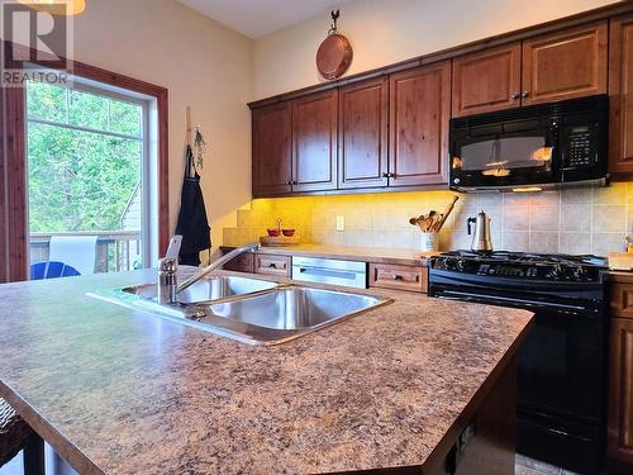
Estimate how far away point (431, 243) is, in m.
2.748
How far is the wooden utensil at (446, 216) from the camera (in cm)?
273.2
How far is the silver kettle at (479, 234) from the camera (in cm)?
240.4
